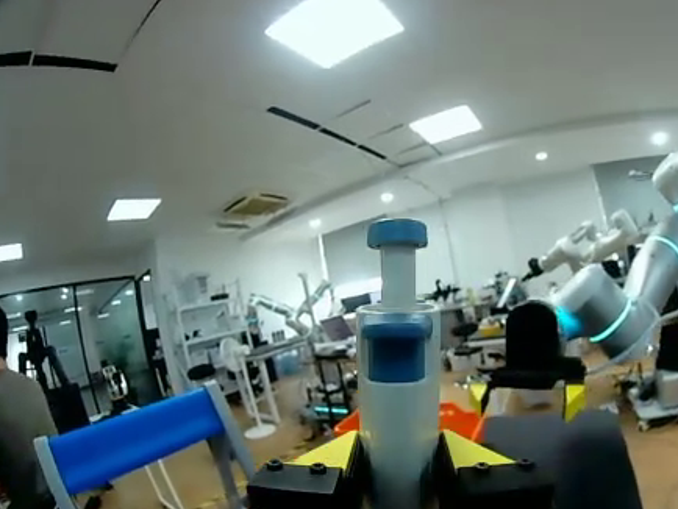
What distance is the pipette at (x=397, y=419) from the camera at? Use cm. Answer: Looks like 8.0 cm.
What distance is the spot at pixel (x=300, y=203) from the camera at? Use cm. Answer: Looks like 486.2 cm.
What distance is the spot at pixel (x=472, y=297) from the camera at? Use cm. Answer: Looks like 411.7 cm.
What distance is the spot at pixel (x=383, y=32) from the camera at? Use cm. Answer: Looks like 163.1 cm.
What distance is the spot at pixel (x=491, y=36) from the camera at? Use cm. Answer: Looks like 170.3 cm.
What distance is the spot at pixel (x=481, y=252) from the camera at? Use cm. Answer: Looks like 496.2 cm.
